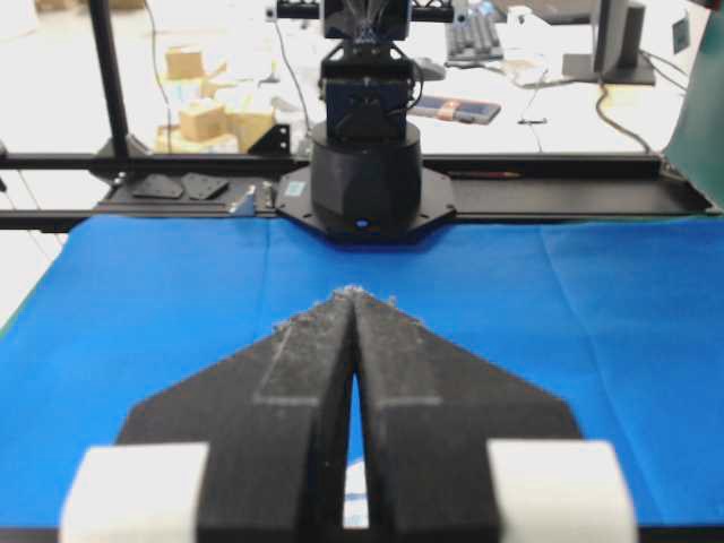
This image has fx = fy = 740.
Q1. Tell me how far it is between pixel (678,499) and pixel (705,380). I need it in cm. No need to be exact.
A1. 14 centimeters.

Q2. Could you tell me how far apart pixel (679,310) and pixel (621,397) really are (cm)? No need to be exact.
A2. 15 centimeters.

Q3. What's the camera depth reading for pixel (679,310) (cm)? No need to be exact.
A3. 66 centimeters.

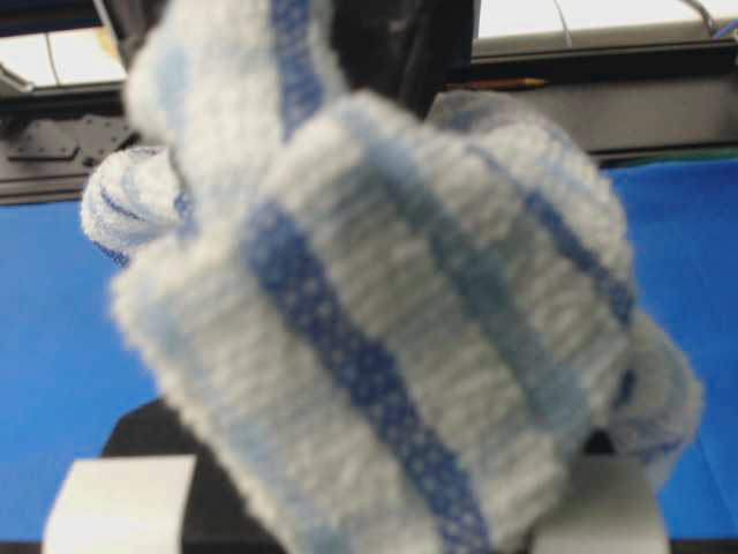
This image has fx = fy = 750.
Q4. Tell me how far it is between pixel (494,80) and pixel (31,74). I need it in cm. No need to be exact.
A4. 44 centimeters.

Q5. Could you tell me how far apart pixel (51,509) and pixel (112,356) really are (cm)? No need to be exact.
A5. 10 centimeters.

Q6. What's the camera depth reading for pixel (684,531) (cm)? No need to be exact.
A6. 36 centimeters.

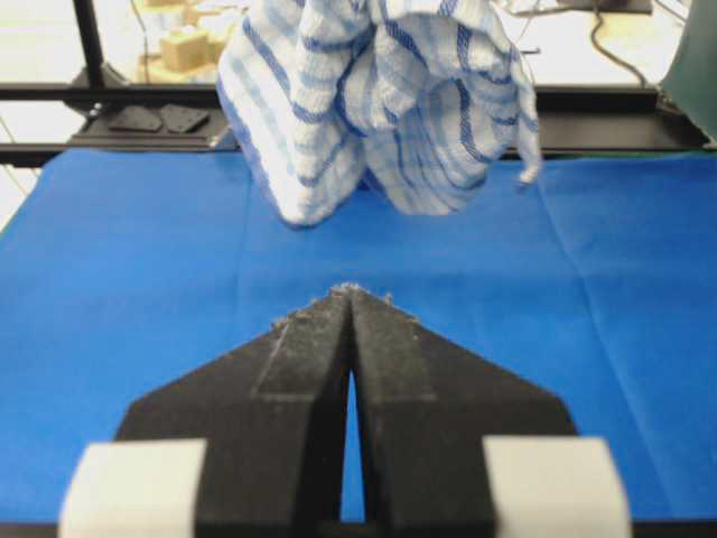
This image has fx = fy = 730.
Q7. Tell me how far it is between pixel (85,117) and pixel (42,324). I need it in cm. No need to be exact.
A7. 40 centimeters.

Q8. Could you tell me how far apart pixel (505,196) and pixel (646,167) really are (cm)? No need to be exact.
A8. 17 centimeters.

Q9. What's the camera depth reading for pixel (389,225) (cm)? No need to be exact.
A9. 66 centimeters.

